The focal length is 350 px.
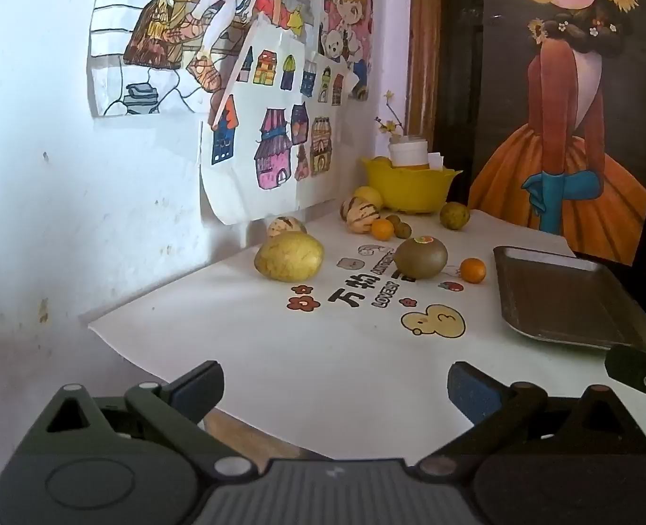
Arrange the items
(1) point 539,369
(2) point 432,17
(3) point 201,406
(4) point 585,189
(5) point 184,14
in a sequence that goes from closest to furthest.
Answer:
(3) point 201,406
(1) point 539,369
(5) point 184,14
(2) point 432,17
(4) point 585,189

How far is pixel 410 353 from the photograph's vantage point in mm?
266

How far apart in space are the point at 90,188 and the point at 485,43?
1.053 m

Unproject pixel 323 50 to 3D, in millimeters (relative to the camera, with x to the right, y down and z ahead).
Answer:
(-2, -359, 518)

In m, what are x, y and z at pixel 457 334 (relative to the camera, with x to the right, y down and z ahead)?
(0.120, 0.063, 0.294)

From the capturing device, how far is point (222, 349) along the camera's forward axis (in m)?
0.254

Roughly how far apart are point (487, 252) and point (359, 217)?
215 millimetres

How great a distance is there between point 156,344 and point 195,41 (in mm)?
295

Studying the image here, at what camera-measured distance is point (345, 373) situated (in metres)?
0.240

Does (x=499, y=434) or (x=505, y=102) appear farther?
(x=505, y=102)

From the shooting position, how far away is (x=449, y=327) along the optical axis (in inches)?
11.98

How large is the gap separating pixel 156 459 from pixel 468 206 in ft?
3.549

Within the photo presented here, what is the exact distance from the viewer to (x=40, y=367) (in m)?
0.215

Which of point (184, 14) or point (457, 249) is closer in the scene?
point (184, 14)

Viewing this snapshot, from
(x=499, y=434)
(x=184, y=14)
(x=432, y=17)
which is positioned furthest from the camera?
(x=432, y=17)

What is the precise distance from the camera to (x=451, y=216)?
616 millimetres

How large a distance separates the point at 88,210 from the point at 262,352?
190 millimetres

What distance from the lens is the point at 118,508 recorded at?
40 millimetres

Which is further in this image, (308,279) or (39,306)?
(308,279)

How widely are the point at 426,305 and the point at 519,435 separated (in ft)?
0.926

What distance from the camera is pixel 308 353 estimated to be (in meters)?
0.261

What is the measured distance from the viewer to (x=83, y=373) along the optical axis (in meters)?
0.256

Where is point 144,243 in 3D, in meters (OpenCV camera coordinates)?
(-0.175, -0.020, 0.312)
